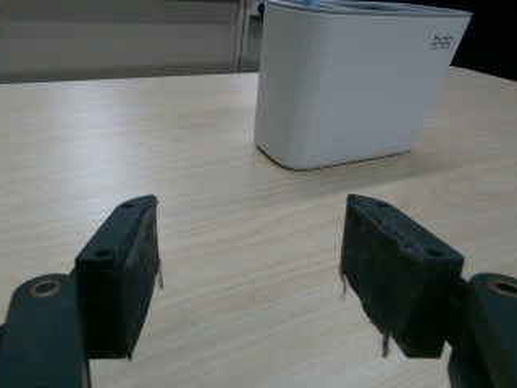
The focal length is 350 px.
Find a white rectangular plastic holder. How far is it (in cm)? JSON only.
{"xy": [357, 55], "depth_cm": 22.9}
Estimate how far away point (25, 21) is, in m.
1.300
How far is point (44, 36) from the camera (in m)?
1.349
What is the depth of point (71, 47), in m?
1.406
